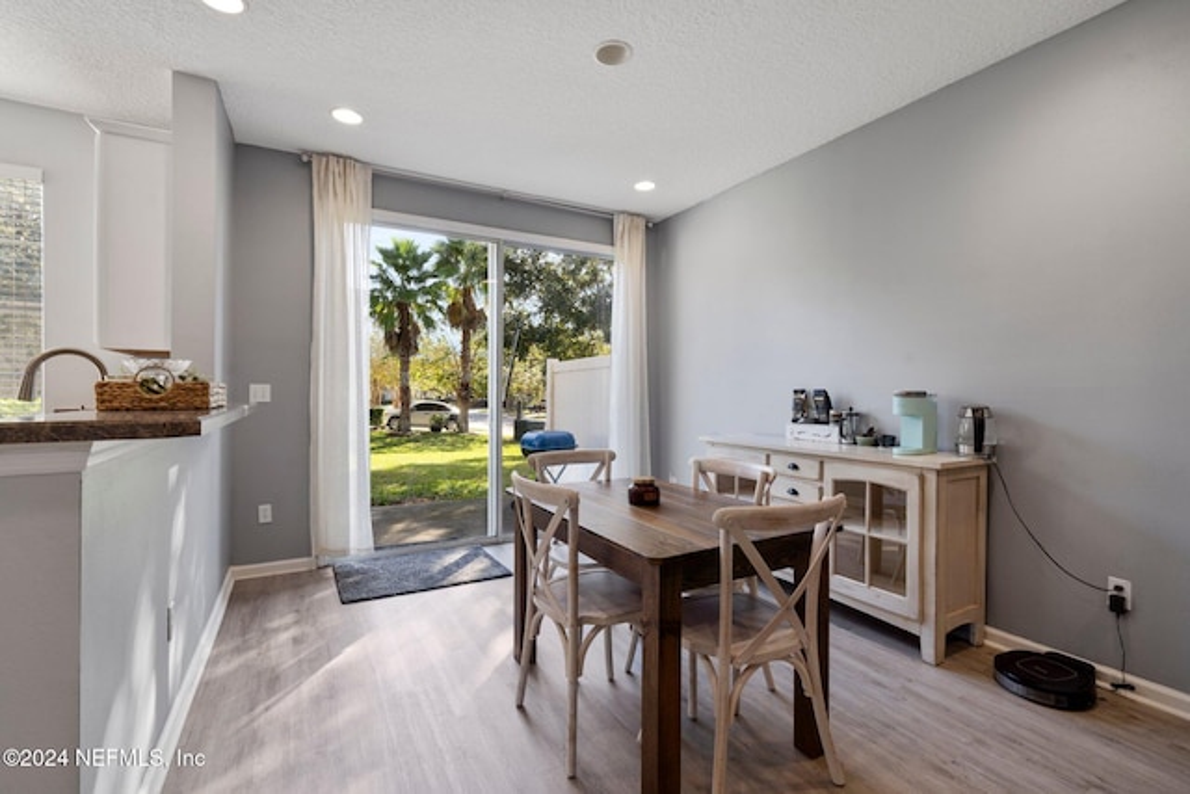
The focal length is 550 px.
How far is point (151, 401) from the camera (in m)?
1.523
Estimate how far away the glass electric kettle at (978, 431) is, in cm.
254.9
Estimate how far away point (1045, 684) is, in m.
2.148
